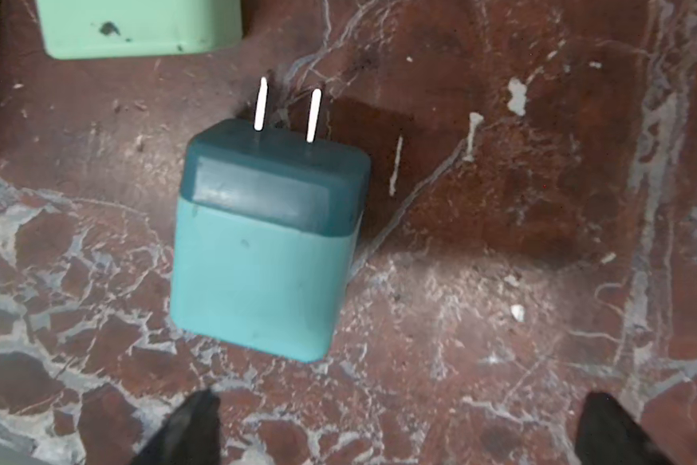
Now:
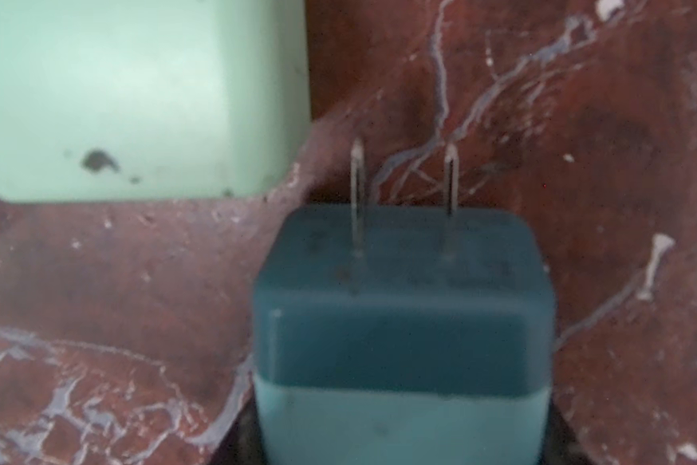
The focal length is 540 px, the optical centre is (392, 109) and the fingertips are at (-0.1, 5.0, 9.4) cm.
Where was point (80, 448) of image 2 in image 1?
[88, 284]
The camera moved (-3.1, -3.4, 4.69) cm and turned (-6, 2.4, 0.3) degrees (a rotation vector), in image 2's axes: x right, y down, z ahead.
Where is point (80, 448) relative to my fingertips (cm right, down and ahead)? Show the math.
Match in image 1: (88, 284)
Lens distortion: small
With the camera's turn undone = (88, 284) rotated by (6, -2.4, -0.3) degrees = (67, 228)
Disparity in y = 228 - 448 = -220 px
Pixels from centre = 228 - 109 = 119 px
Depth = (focal length * move down - pixels from centre * move ahead) / disparity = (540 * (-3.4) - 119 * 4.69) / (-220) = (-1836 - 558.11) / (-220) = -2394.11 / (-220) = 10.9 cm
Right of the camera ~ -6.3 cm
Down from the camera ~ 6.4 cm
Offset = (right, down, depth) - fingertips = (-6.3, 6.4, 10.9) - (-0.1, 5.0, 9.4) = (-6.2, 1.4, 1.5) cm
Between the fingers? no
